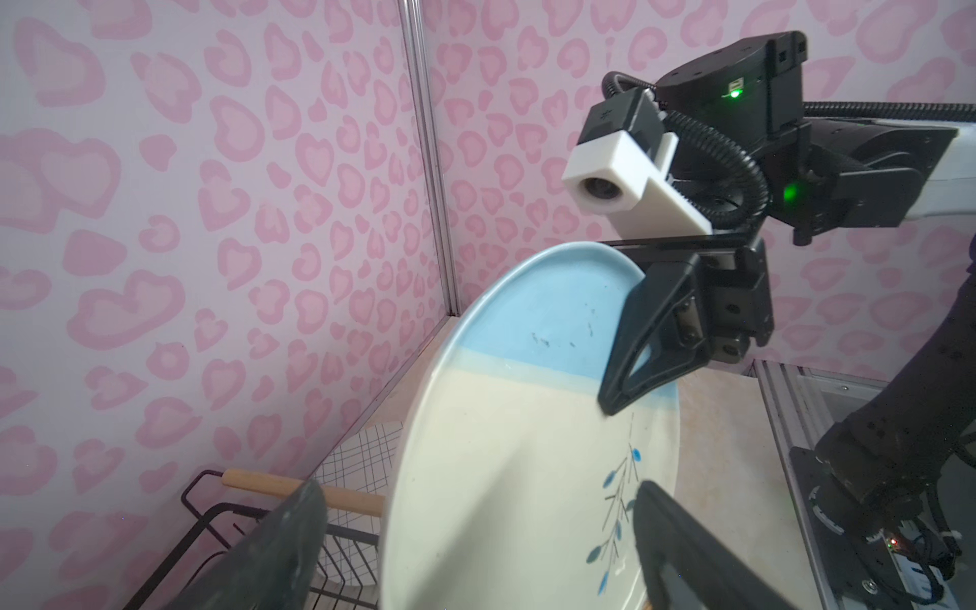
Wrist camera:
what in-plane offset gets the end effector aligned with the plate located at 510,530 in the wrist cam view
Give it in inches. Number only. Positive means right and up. 1, -2
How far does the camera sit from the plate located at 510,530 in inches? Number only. 5
